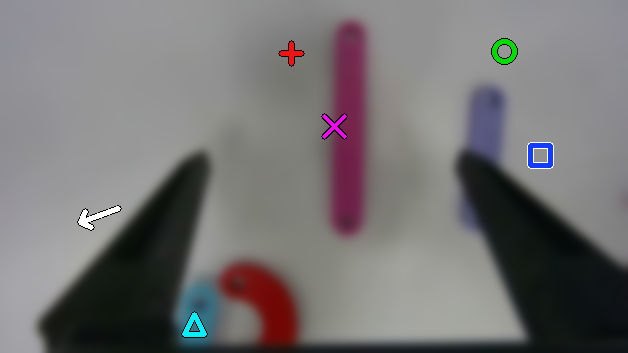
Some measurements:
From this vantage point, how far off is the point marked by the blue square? approx. 19.7 centimetres
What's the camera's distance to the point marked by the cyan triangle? approx. 18.1 centimetres
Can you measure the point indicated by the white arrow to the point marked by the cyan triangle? approx. 9.7 centimetres
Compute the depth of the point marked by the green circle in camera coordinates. approx. 20.1 centimetres
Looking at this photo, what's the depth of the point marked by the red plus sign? approx. 20.2 centimetres
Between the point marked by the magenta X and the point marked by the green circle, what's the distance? approx. 12.2 centimetres
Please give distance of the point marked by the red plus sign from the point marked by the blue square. approx. 17.0 centimetres
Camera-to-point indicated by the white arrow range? approx. 19.6 centimetres
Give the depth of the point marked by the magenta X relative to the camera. approx. 18.9 centimetres
